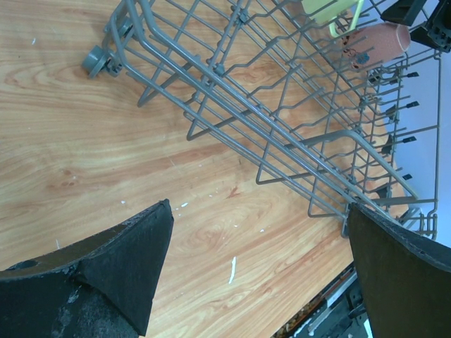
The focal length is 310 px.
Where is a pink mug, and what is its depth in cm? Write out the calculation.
Pixel: (387, 35)
Edges: (345, 53), (410, 36)
Span in pixels = √((410 − 345)² + (53 − 36)²) = 67 px
Actual span ≈ 11.7 cm
Distance = focal length × actual span ÷ span in pixels = 310 × 11.7 ÷ 67 = 54.1 cm
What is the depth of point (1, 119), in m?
0.261
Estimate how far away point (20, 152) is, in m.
0.266
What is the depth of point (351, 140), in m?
0.632
